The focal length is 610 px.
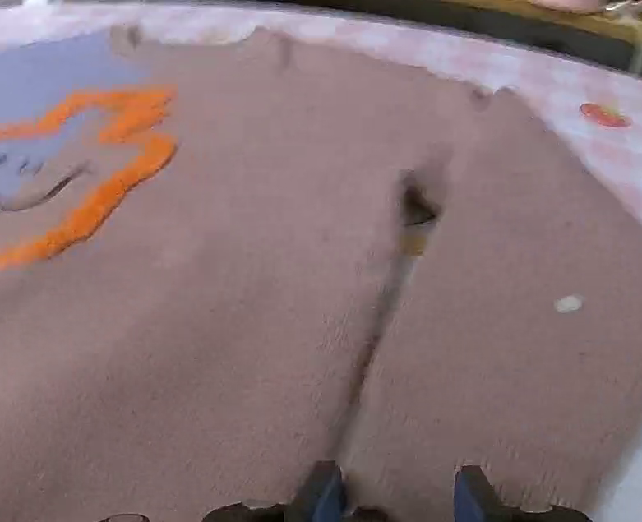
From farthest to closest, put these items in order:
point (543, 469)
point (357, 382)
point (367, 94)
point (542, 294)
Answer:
point (367, 94)
point (542, 294)
point (357, 382)
point (543, 469)

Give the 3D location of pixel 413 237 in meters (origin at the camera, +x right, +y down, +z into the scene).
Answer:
(0.040, -0.010, 0.264)

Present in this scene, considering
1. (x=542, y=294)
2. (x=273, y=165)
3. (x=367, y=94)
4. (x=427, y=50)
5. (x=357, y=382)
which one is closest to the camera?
(x=357, y=382)

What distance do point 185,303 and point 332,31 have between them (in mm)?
356

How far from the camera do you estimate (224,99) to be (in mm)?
359

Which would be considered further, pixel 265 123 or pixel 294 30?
pixel 294 30

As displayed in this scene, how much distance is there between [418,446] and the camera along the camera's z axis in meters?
0.157

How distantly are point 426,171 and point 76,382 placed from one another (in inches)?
7.42

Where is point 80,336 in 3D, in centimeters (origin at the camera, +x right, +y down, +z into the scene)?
(-8.4, 2.4, 20.1)

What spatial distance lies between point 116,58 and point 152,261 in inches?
9.99

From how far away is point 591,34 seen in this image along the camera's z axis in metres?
0.500

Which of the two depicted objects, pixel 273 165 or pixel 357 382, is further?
pixel 273 165

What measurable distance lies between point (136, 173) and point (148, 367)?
0.428ft

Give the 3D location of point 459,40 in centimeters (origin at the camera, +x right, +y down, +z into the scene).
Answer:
(11.4, -19.2, 49.7)

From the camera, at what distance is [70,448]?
16.7 centimetres

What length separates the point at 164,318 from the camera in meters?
0.207

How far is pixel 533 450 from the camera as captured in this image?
0.538ft

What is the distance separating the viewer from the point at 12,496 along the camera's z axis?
152mm

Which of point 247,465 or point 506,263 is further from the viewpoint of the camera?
point 506,263

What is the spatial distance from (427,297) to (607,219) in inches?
4.05

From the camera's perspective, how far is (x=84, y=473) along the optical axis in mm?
162

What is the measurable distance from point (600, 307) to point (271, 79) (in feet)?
0.829

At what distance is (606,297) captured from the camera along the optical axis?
0.220 metres
